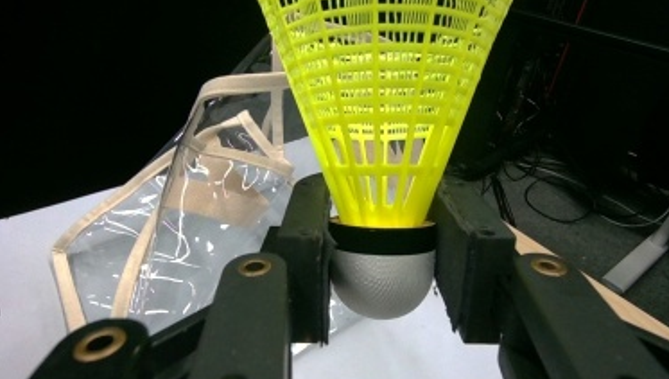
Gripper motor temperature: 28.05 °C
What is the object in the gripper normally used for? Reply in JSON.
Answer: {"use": "playing badminton"}
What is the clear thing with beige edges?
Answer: A transparent bag
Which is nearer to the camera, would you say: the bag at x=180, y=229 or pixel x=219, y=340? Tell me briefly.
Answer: Pixel x=219, y=340 is nearer.
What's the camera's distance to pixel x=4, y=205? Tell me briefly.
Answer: I'd estimate 1.135 m.
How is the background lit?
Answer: Much of the background is dark, especially at the upper left.
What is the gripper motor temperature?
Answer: 28.05 °C
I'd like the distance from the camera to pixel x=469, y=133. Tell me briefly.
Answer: Its depth is about 1.661 m.
